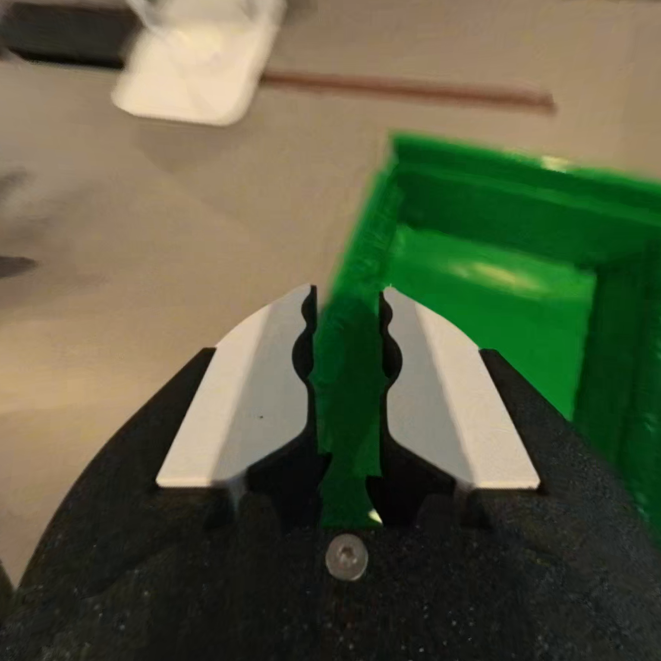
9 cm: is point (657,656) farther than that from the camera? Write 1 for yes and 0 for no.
0

